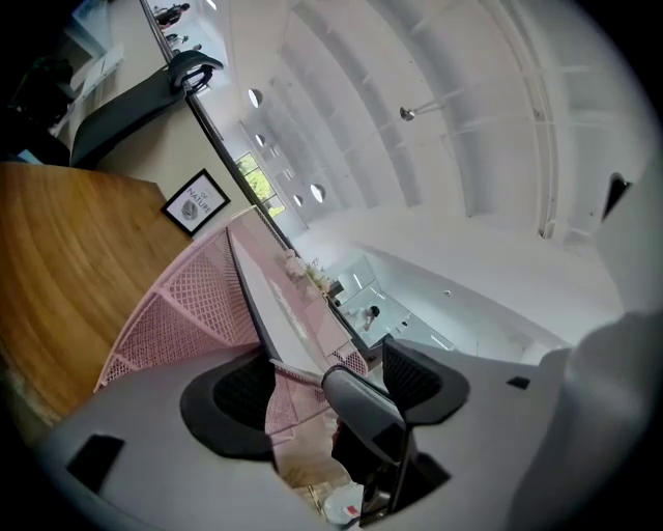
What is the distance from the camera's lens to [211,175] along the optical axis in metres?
0.418

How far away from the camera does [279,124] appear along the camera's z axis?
4.212 m

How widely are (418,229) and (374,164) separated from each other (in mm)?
1957

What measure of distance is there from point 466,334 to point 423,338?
0.900 metres

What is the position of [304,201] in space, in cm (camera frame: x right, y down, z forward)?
(-113.3, -253.6, 595.1)

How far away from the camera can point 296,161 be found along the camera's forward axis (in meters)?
5.154

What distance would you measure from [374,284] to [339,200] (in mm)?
3114

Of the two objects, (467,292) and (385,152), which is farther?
(385,152)

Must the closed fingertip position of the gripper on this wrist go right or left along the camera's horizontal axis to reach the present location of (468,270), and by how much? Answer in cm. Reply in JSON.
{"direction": "right", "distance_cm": 153.2}

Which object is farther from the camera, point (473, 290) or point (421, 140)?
point (421, 140)

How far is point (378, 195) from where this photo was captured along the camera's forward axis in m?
3.826

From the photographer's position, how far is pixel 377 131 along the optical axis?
250.4 centimetres

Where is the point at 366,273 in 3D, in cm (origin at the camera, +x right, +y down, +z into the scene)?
(90.2, 22.2, 410.4)

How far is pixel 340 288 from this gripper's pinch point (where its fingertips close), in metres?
2.477

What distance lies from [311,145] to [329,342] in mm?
5344

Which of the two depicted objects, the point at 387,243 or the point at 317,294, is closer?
the point at 317,294

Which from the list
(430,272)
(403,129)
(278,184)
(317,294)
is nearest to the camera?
(317,294)

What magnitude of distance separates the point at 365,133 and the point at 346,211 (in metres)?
2.735

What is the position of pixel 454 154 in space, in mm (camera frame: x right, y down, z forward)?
(1710, -1560, 1583)

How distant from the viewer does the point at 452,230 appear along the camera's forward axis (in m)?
2.002

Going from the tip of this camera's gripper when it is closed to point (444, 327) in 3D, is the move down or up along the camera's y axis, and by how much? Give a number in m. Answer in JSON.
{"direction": "down", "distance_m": 1.257}

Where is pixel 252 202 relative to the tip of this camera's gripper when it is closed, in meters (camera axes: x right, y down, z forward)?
(-0.322, -0.298, 0.441)

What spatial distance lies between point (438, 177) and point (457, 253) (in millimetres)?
1517

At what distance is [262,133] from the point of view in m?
4.555

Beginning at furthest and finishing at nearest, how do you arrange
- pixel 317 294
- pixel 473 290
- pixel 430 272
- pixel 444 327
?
pixel 444 327 > pixel 430 272 > pixel 473 290 > pixel 317 294

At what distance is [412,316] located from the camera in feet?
11.053

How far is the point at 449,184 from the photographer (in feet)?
6.993
